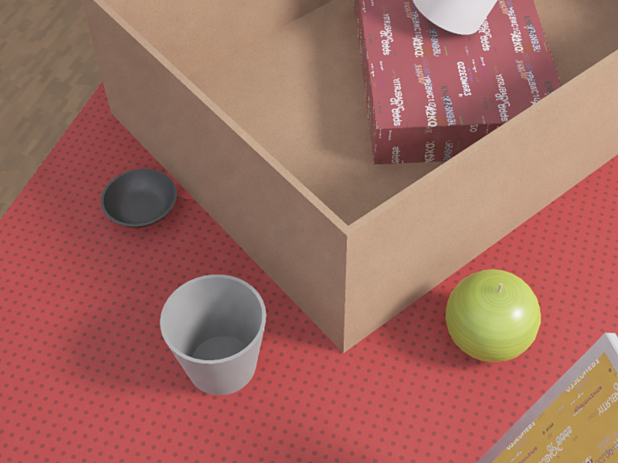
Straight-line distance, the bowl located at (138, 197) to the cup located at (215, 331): 18.8 centimetres.
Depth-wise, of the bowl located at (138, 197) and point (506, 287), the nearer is point (506, 287).
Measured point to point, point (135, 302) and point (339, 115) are 31.3 centimetres apart.
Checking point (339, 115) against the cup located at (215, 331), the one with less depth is the cup located at (215, 331).
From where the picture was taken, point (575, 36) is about 104.7 centimetres away.
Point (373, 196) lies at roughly 89.6 centimetres from the camera.
